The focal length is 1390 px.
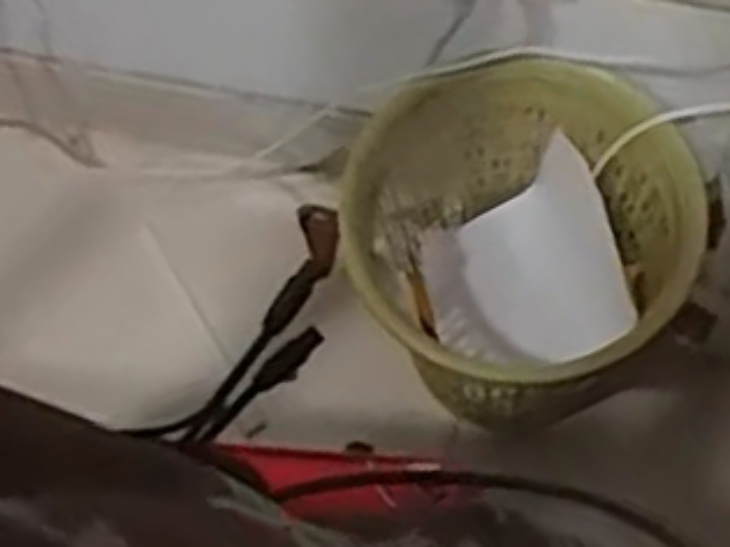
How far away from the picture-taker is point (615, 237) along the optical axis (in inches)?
46.53

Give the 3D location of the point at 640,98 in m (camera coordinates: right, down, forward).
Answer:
(0.210, -0.133, 1.039)

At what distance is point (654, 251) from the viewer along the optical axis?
1.117 m

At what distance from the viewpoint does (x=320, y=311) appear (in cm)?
132.2

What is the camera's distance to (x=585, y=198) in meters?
1.216

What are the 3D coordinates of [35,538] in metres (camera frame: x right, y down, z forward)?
(-0.052, 0.042, 0.232)

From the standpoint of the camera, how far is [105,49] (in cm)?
123.8

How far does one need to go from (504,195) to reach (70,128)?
15.70 inches

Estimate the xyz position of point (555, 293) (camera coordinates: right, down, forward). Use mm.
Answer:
(177, 18, 1286)

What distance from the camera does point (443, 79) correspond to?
3.455ft

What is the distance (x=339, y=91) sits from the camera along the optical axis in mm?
1244

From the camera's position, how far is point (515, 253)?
1266 mm

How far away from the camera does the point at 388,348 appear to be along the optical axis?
4.291 feet

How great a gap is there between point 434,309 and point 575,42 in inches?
10.87

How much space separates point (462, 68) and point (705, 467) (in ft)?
1.441
